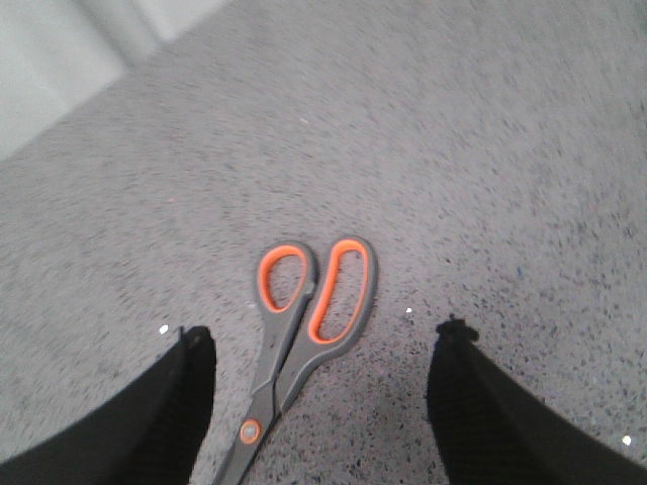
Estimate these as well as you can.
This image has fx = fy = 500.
Which is closer to where the photo was taken from, the point at (321, 120) or the point at (465, 358)?
[A] the point at (465, 358)
[B] the point at (321, 120)
Answer: [A]
Using depth, how far is the point at (465, 358) from the point at (309, 264)?
[A] 8 centimetres
[B] 5 centimetres
[C] 13 centimetres
[D] 21 centimetres
Answer: [D]
How far does the point at (309, 264) lie from the point of view of this shot?
[A] 15 centimetres
[B] 30 centimetres
Answer: [B]
